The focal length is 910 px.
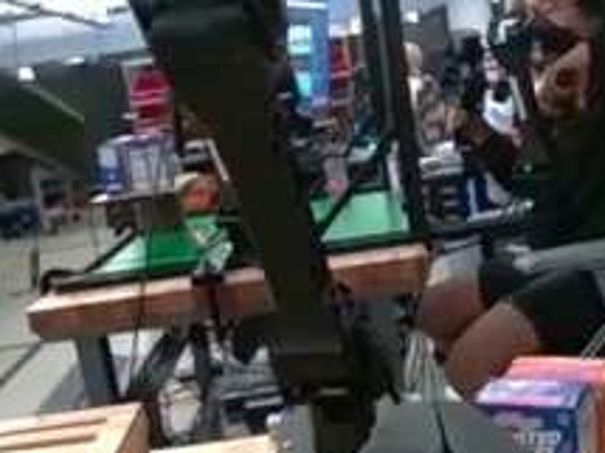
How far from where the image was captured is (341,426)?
2.379ft

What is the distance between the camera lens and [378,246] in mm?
1775

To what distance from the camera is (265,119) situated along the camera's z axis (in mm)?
600

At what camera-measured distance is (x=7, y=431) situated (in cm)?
52.2

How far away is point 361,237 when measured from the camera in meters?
1.81

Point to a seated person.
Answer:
(581, 88)

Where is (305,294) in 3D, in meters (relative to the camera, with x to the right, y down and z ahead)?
(0.003, 0.050, 0.664)

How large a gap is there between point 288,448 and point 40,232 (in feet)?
16.71

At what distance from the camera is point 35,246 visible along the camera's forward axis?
562.5 centimetres

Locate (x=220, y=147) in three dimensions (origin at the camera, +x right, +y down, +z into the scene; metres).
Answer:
(-0.053, -0.051, 0.615)

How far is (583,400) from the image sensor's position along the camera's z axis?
0.56 metres

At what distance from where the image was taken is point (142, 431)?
52.7 centimetres

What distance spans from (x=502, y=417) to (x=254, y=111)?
0.833 feet
